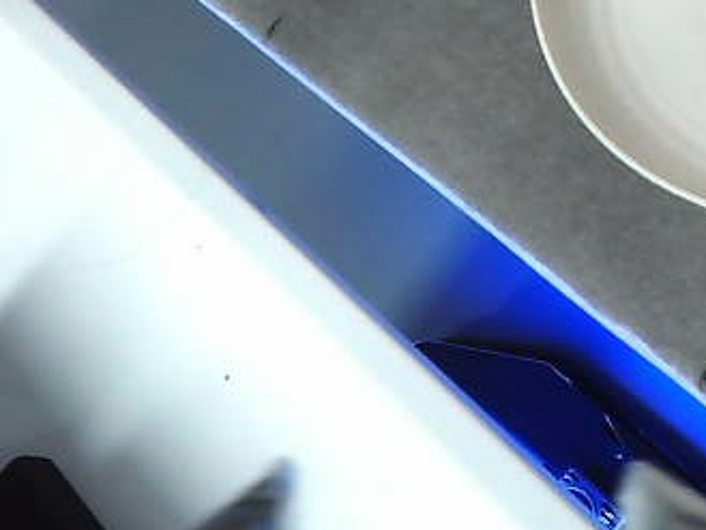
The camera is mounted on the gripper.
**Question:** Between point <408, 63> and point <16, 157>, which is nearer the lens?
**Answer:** Point <408, 63>.

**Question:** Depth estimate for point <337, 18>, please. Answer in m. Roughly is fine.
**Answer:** Roughly 0.38 meters.

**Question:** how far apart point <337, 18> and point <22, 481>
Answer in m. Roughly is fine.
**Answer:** Roughly 0.21 meters.

